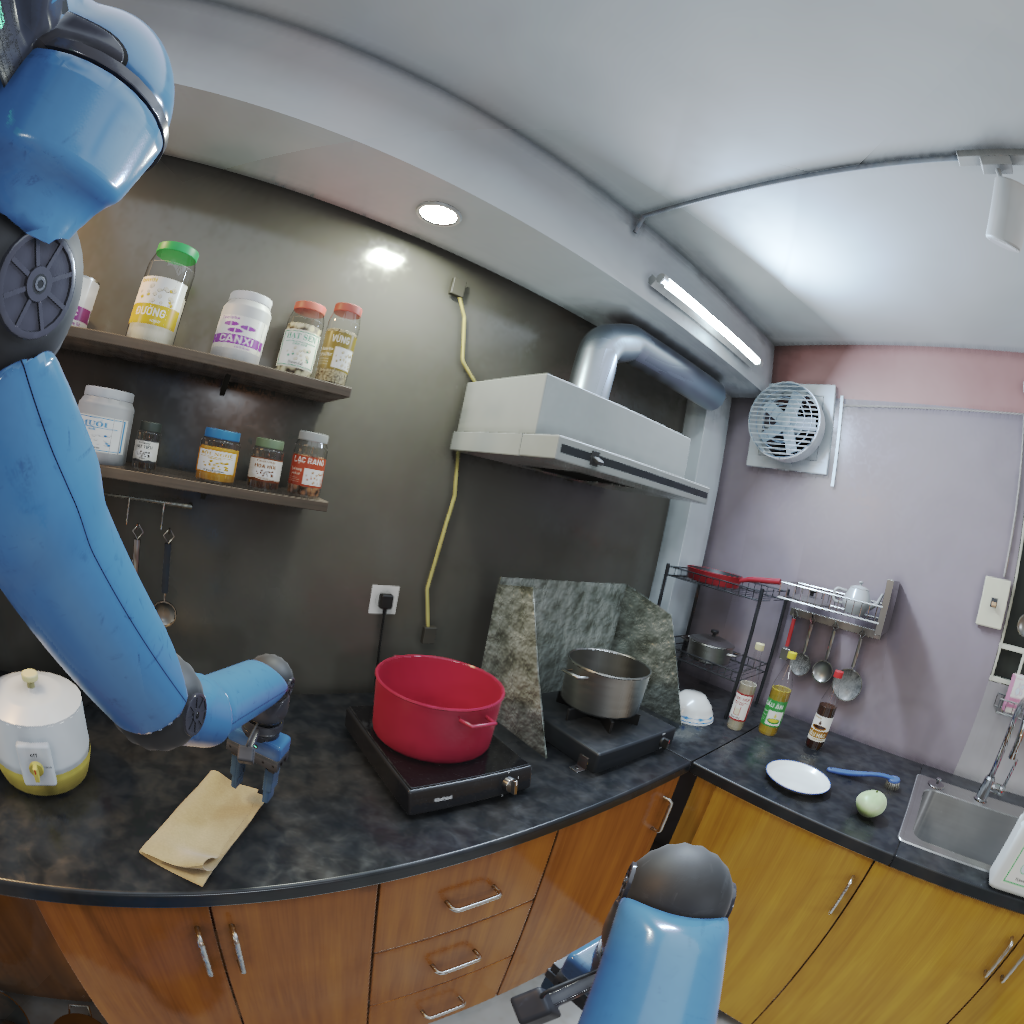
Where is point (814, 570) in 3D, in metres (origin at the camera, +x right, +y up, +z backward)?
(1.133, -0.219, -1.577)

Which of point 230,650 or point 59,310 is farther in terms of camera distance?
point 230,650

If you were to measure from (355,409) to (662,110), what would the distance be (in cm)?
98.2

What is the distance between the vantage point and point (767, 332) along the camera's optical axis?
1692 mm

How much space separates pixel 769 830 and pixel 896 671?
31.43 inches

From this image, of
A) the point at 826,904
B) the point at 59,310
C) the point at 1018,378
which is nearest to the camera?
the point at 59,310

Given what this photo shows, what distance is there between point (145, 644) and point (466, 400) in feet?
3.582

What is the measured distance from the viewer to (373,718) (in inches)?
36.66

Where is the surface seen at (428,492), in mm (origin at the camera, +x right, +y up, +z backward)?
(-220, 51, -1269)

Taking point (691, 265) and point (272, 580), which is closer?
point (272, 580)

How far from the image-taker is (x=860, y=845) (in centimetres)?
72.6

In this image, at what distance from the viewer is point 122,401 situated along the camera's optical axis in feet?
2.184

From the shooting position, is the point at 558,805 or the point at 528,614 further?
the point at 528,614

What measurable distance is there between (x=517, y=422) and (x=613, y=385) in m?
0.684

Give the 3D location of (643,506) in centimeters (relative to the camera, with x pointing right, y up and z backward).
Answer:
(50.4, 2.1, -182.4)

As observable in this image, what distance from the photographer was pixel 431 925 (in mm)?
690

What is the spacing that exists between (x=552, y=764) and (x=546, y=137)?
4.903 ft

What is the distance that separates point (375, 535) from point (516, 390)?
0.500m

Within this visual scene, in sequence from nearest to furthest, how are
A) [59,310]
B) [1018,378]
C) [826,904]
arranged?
[59,310], [826,904], [1018,378]

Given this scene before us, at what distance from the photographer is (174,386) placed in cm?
84.7

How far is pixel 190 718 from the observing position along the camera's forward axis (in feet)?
1.088

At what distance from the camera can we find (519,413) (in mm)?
1084

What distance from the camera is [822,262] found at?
1093 mm
